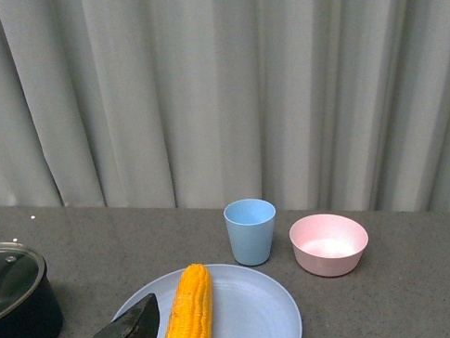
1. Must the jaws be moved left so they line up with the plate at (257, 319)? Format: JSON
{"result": true}
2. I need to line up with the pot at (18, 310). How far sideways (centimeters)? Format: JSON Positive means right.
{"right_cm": -27.4}
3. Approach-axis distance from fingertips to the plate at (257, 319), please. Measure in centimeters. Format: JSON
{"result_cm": 26.5}
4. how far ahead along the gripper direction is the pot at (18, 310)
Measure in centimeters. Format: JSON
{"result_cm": 20.5}
